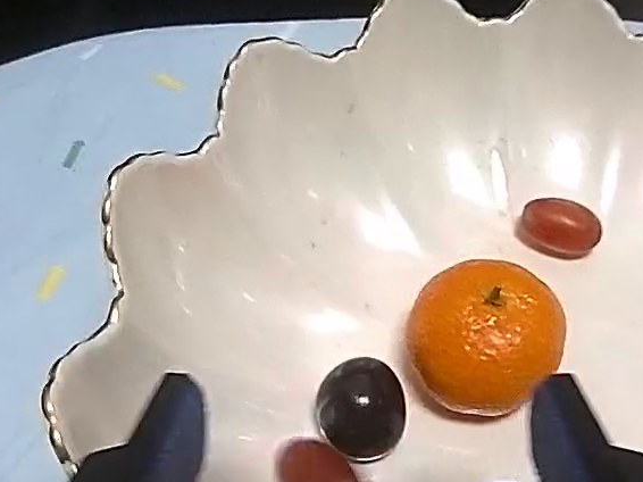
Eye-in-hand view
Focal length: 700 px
(1) Swiping on a touchscreen showing this image from the large orange at (485, 331) straight over to the dark fruit at (359, 408), would the swipe go right or left?
A) right
B) left
Solution: B
(2) Which half of the picture (right or left) would you mask so that the large orange at (485, 331) stays visible?
A) right
B) left
Solution: B
